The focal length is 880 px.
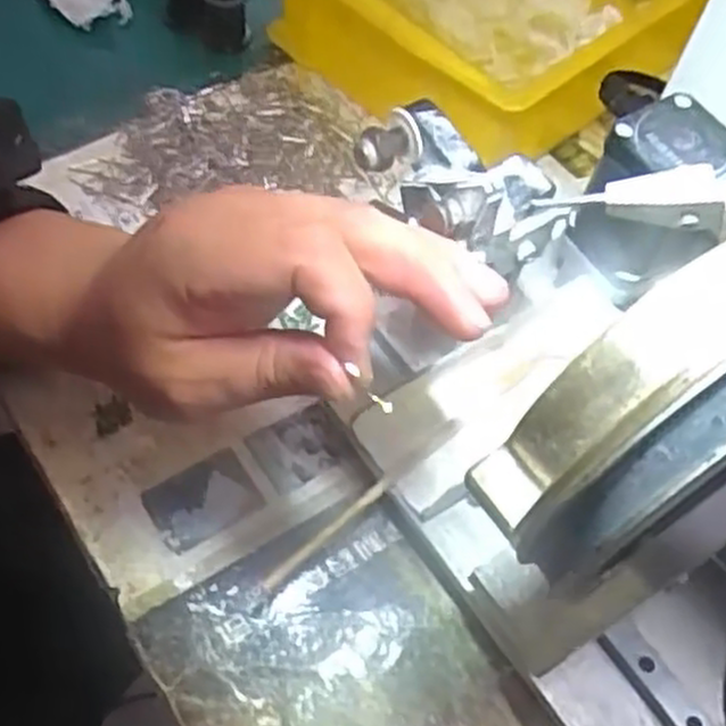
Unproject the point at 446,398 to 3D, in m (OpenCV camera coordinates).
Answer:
(0.037, 0.017, 0.396)

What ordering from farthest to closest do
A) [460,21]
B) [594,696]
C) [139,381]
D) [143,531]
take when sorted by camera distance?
[460,21], [143,531], [594,696], [139,381]

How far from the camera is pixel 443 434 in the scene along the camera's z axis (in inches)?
14.37

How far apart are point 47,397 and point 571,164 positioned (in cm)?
29.8

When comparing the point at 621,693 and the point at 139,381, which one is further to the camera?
the point at 621,693

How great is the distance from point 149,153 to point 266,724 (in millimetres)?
291

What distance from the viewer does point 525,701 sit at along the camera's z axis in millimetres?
335

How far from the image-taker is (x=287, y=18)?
48.8 cm

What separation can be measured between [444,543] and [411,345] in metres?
0.084

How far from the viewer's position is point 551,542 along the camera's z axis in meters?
0.218

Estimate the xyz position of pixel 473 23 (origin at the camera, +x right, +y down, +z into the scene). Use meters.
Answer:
(0.057, -0.179, 0.486)

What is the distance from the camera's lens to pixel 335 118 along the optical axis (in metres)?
0.479

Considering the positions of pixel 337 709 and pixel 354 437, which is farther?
pixel 354 437

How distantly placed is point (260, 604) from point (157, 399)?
103mm

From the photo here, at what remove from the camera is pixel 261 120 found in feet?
1.572

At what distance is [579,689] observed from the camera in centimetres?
32.1

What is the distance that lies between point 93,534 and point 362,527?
11.2 cm

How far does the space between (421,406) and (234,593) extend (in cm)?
10.9

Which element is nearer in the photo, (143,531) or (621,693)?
(621,693)

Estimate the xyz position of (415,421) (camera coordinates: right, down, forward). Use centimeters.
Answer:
(2.1, 2.5, 36.7)

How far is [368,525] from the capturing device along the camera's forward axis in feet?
1.213

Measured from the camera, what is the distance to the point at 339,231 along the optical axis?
0.860 feet

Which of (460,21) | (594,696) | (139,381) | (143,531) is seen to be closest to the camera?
(139,381)
